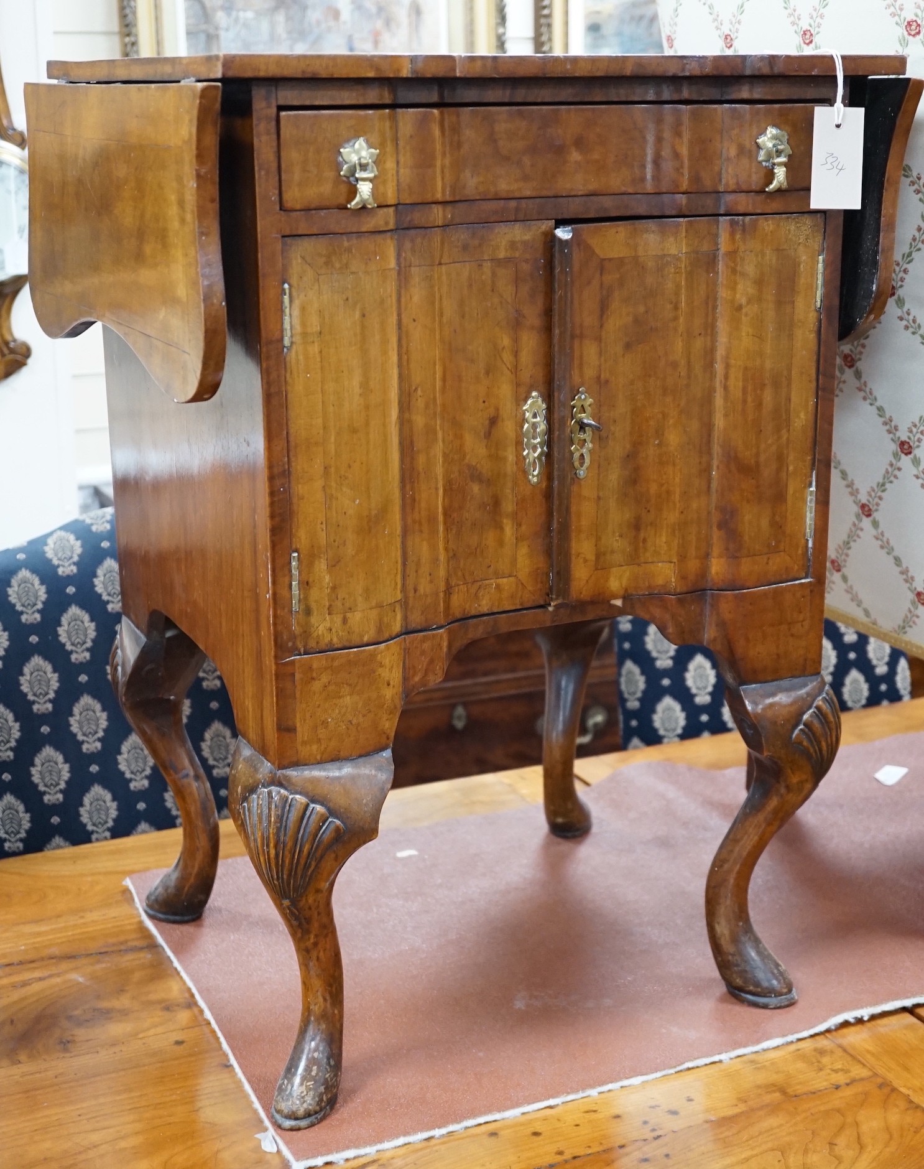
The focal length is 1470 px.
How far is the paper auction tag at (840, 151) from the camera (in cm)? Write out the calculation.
Edges: (832, 107), (828, 209)
Actual size ~ 8.9 cm
Size in the image = sqrt((832 - 828)**2 + (209 - 107)**2) = 102 px
Distance = focal length * actual size / size in the image = 1470 * 8.9 / 102 = 128.3 cm
